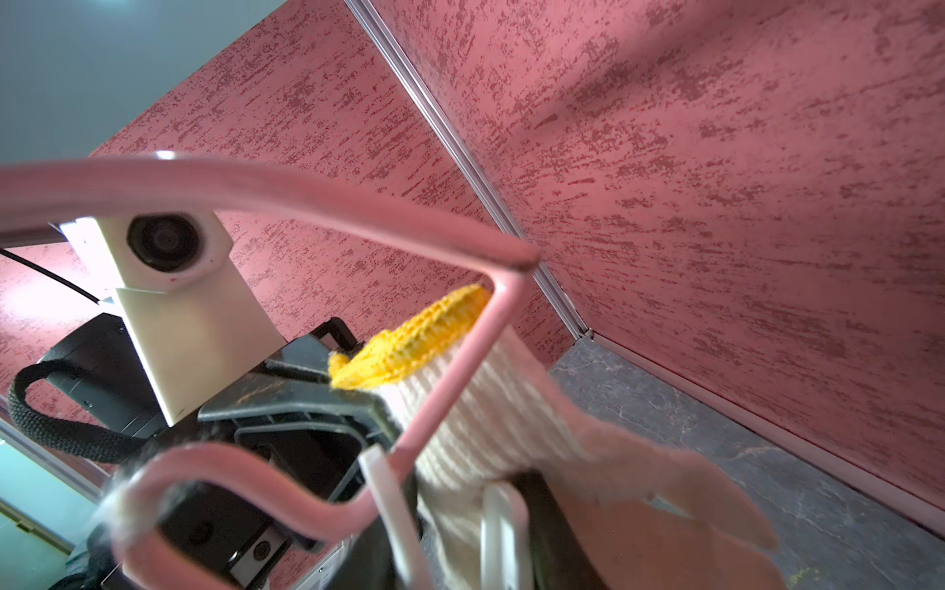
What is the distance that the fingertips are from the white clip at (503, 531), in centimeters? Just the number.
2.8
